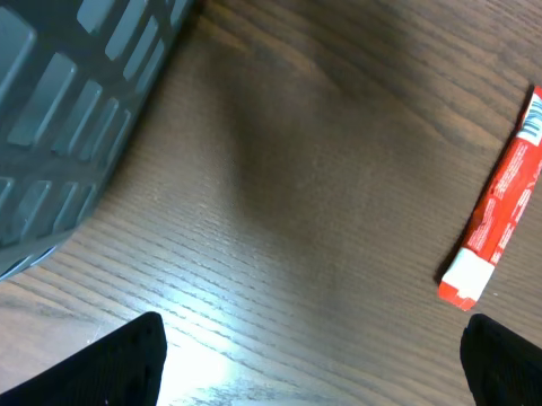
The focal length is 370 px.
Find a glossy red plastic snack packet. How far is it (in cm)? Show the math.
Pixel: (505, 197)
Endpoints: (486, 191), (523, 210)
Apparent size = √((523 - 486)² + (210 - 191)²) = 42 px
Physical size ≈ 2.9 cm
Distance = focal length × physical size / apparent size = 370 × 2.9 / 42 = 25.5 cm
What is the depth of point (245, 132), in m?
0.22
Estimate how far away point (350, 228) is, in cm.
23.2
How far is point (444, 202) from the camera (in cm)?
24.1
